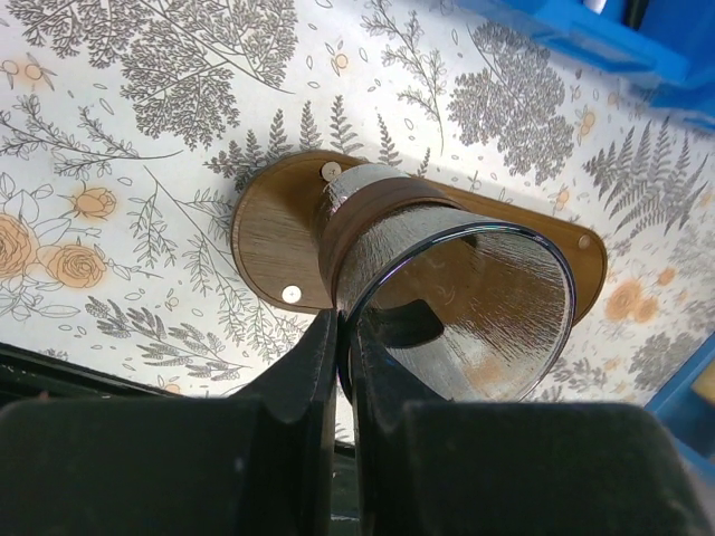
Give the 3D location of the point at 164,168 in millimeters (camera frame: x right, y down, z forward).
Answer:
(-103, -58, 245)

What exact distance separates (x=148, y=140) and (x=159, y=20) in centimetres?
6.0

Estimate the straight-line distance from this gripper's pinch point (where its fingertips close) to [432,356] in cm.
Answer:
4.8

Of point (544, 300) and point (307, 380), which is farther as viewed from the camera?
point (544, 300)

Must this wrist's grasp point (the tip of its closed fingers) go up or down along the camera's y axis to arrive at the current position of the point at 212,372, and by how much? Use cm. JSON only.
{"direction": "down", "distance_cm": 5.2}

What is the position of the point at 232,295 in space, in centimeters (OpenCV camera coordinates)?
(-7.6, 1.5, 28.8)

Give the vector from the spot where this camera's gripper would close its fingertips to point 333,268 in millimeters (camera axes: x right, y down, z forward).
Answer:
(-4, -19, 11)

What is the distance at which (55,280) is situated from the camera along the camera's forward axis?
0.813ft

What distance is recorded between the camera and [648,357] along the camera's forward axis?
0.482 m

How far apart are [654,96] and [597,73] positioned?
0.045 meters

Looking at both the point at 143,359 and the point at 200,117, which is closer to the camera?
the point at 200,117

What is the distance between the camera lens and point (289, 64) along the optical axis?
24.7cm

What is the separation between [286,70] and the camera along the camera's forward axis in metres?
0.247

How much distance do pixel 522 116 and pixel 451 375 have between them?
0.223 m

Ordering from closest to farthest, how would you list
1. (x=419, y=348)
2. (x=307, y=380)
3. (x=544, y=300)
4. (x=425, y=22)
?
(x=307, y=380) → (x=544, y=300) → (x=419, y=348) → (x=425, y=22)

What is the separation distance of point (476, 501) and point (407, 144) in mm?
279

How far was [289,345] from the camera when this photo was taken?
0.318 metres

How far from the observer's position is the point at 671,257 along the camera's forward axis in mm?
428

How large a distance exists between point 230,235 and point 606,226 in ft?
1.054

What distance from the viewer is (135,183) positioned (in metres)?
0.243

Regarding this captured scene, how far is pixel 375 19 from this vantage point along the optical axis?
25.3 cm

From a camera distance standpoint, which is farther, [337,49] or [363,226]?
[337,49]

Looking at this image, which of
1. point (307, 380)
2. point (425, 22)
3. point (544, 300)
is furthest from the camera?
point (425, 22)

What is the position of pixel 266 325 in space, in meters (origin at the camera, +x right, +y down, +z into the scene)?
(-0.057, 0.037, 0.305)

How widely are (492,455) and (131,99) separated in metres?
0.254

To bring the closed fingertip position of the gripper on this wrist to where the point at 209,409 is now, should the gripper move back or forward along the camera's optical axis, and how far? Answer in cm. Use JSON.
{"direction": "back", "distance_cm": 11.4}

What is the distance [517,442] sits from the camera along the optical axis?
0.032m
